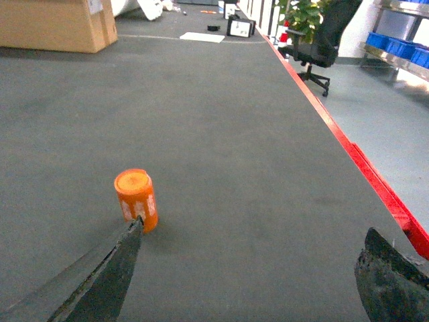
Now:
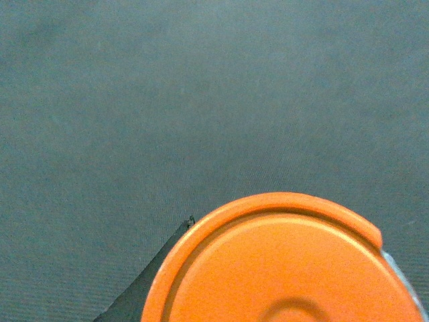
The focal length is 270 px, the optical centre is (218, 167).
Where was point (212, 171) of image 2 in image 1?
hidden
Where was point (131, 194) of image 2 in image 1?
[97, 186]
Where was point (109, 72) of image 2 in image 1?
[84, 127]
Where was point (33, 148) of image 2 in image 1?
[33, 165]
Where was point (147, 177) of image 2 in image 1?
[106, 179]
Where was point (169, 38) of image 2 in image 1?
[125, 111]
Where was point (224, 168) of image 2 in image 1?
hidden
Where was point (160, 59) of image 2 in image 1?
[118, 122]
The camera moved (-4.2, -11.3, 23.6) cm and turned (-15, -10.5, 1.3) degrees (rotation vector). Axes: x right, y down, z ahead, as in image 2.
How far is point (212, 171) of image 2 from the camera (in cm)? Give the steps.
Same point in image 1: hidden, so can't triangulate
Depth ≈ 25.2 cm
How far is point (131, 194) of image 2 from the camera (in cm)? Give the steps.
Same point in image 1: (97, 186)
Lens distortion: small
Corrected for the turn = (97, 186) rotated by (15, 10.5, -1.3) degrees = (151, 118)
Shift in y = 118 − 194 = -76 px
Pixels from centre = 118 − 167 = -49 px
Depth = (focal length × move down − pixels from centre × move ahead) / shift = (270 × (-11.3) − (-49) × 23.6) / (-76) = (-3051 − (-1156.4)) / (-76) = -1894.6 / (-76) = 24.9 cm
